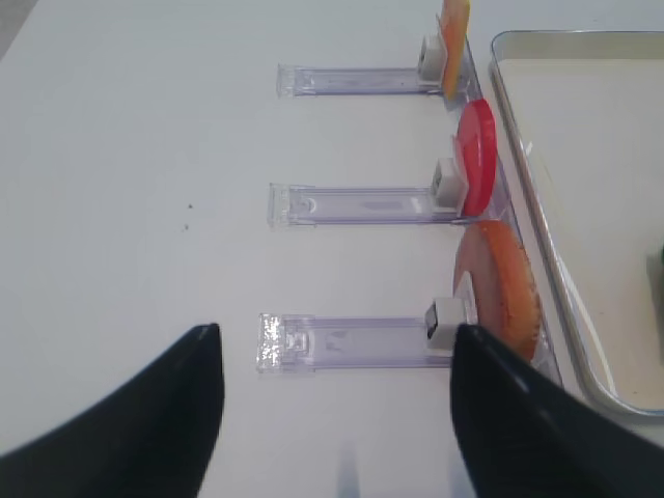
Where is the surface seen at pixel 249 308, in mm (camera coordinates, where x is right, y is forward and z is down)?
(-57, 345, 56)

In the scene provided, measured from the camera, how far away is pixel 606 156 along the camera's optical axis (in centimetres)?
42.7

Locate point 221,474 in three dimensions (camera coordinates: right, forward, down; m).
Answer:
(-0.062, 0.286, 0.138)

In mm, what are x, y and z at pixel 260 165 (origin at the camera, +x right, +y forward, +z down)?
(-60, 422, -50)

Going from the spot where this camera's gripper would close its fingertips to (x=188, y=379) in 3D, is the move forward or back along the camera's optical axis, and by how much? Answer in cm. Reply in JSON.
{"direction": "back", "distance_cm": 2.7}

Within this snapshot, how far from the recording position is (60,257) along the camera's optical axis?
0.37 meters

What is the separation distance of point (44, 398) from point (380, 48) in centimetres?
41.6

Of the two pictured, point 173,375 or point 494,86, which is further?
point 494,86

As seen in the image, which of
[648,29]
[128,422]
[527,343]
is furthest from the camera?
[648,29]

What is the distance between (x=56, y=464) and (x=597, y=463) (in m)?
0.07

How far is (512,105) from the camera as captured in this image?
46.7 cm

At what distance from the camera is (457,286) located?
12.72 inches

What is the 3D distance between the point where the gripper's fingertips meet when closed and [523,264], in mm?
164

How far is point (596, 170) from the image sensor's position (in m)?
0.42

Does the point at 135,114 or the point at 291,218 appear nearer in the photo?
the point at 291,218

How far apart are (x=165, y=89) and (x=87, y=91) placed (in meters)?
0.07

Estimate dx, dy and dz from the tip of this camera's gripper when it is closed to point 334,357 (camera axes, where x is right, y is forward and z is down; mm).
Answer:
(0, 204, 56)

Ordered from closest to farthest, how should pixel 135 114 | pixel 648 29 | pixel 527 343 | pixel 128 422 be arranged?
pixel 128 422 → pixel 527 343 → pixel 135 114 → pixel 648 29

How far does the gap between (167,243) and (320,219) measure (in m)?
0.11

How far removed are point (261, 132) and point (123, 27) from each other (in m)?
0.22

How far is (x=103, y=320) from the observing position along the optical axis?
0.34 m

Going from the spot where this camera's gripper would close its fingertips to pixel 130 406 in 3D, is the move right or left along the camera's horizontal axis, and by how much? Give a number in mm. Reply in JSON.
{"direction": "left", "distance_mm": 33}

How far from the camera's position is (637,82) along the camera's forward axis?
0.48 metres

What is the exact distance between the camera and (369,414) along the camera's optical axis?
0.30m

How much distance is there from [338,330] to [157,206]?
17.5 cm

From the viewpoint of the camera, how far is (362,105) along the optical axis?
468mm

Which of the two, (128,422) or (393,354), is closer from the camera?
(128,422)
